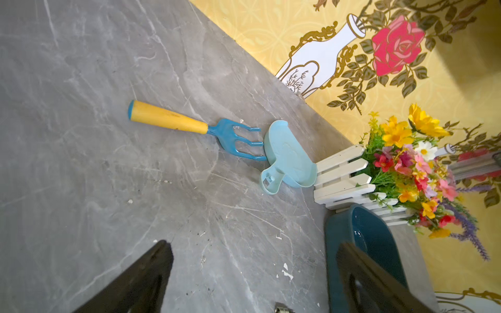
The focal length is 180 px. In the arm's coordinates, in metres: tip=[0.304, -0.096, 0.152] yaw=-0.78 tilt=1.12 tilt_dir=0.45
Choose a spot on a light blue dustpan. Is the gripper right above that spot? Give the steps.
Light blue dustpan: pixel (293, 168)
Where the gripper would land: (179, 258)
Offset right in the image ≈ 0.204 m
Offset up in the image ≈ 0.159 m
Image right, in the arm's axes = (cos(yaw), sin(yaw)) = (cos(-0.78), sin(-0.78)) = (0.711, -0.703)
Image up, in the arm's axes = (-sin(yaw), cos(yaw)) = (0.703, 0.711)
Move = offset right · image right + offset up · image up = 0.204 · (0.711, -0.703) + 0.159 · (0.703, 0.711) = (0.257, -0.030) m
Goal = tip + move = (0.304, -0.096) + (0.257, -0.030) = (0.561, -0.126) m
Distance to move = √(0.257² + (-0.030)²) = 0.259 m
Lined up (within 0.02 m)? 0.259 ≥ 0.02, so no
